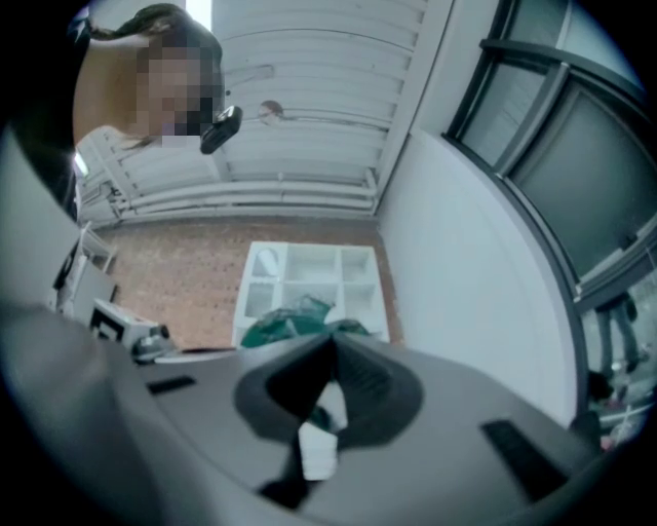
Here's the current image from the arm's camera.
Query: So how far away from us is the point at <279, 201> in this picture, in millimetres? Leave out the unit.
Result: 1615
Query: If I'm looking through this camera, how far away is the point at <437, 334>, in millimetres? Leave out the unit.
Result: 857
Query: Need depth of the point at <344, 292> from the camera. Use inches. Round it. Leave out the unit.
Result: 48
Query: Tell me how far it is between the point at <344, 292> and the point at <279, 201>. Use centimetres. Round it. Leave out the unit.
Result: 120
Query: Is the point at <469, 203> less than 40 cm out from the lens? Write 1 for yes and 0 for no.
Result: 0
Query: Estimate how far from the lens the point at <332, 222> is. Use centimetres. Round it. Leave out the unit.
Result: 179
